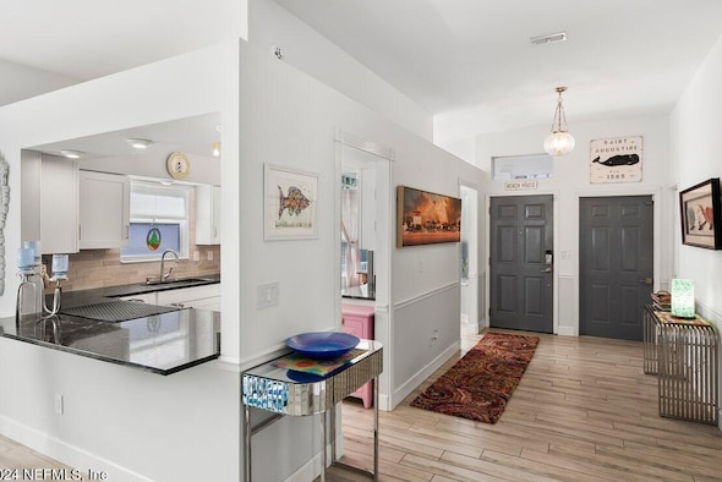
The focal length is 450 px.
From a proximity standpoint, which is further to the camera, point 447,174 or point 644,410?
point 447,174

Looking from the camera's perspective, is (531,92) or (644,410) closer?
(644,410)

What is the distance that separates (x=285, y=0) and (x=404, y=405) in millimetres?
3194

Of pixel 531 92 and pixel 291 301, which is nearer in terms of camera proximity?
pixel 291 301

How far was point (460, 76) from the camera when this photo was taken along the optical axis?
14.2ft

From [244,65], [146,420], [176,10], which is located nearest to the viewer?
[244,65]

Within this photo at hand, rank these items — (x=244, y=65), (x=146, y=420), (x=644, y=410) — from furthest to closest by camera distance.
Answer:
(x=644, y=410) > (x=146, y=420) > (x=244, y=65)

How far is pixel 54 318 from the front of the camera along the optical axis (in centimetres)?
291

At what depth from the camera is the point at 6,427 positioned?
316 cm

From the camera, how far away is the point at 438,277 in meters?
4.73

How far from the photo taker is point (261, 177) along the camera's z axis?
2.20 metres

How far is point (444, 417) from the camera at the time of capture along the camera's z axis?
3.52 m

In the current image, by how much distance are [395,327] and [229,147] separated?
2.24 meters

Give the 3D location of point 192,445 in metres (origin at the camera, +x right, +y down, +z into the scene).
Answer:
(-0.85, 1.03, 2.27)

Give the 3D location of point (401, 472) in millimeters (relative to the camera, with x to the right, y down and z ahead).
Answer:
(252, 1419, 2740)

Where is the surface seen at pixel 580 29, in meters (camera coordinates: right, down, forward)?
(1.66, -1.60, 3.34)

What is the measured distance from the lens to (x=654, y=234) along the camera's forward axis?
574cm

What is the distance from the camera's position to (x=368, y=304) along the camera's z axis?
387cm

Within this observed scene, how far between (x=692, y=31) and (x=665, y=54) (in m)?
0.45

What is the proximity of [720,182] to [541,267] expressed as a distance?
325 centimetres

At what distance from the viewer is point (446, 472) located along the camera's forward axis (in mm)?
2738

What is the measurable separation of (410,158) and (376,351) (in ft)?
6.79

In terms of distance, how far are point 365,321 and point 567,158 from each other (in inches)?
166
